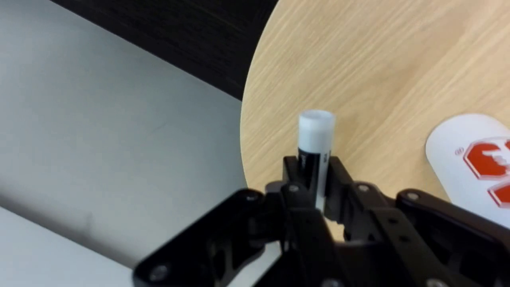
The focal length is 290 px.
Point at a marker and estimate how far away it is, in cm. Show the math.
Position in the image: (316, 118)
Edge pixels: (298, 158), (328, 161)
Size in pixels = √((328 - 298)² + (161 - 158)²) = 30 px
Physical size ≈ 1.6 cm
Depth = focal length · physical size / size in pixels = 290 · 1.6 / 30 = 15.5 cm
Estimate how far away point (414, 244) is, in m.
0.086
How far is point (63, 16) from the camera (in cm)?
102.0
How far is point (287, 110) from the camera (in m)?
0.407
